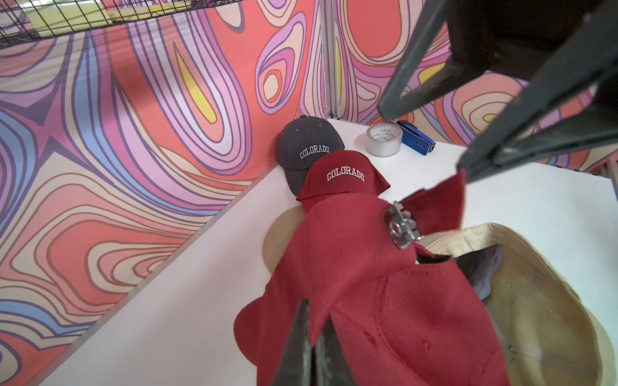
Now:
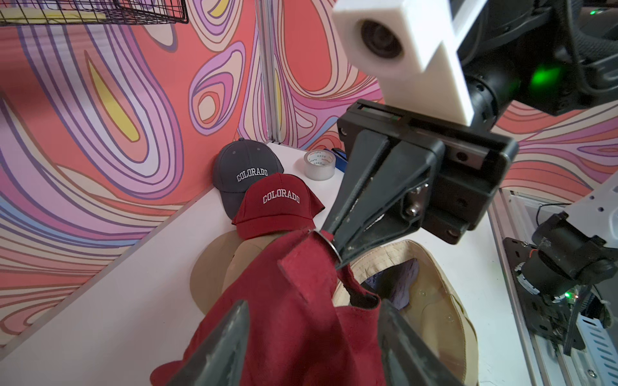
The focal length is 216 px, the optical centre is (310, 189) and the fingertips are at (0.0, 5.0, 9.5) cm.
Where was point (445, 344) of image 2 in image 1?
[550, 342]
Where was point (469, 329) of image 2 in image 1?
[595, 322]
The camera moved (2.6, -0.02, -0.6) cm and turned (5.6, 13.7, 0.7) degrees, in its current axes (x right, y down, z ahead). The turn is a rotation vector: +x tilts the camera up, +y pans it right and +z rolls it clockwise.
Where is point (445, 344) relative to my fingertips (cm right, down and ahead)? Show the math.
Same point in image 1: (550, 342)
Lens distortion: small
Corrected for the turn = (550, 342) rotated by (-5.6, -13.7, -0.7) degrees = (470, 338)
Shift in x = 470 − 445 = 25 px
Pixels from centre = 470 − 310 = 160 px
Depth = (focal length × move right − pixels from centre × move ahead) ÷ shift = (216 × 2.6 − 160 × (-0.6)) ÷ 25 = (561.6 − (-96)) ÷ 25 = 657.6 ÷ 25 = 26.3 cm
Right of the camera ≈ 16.4 cm
Down from the camera ≈ 17.7 cm
From the fingertips = (right, down, depth) − fingertips = (16.4, 17.7, 26.3) − (0.0, 5.0, 9.5) = (16.4, 12.7, 16.8) cm
Between the fingers? no
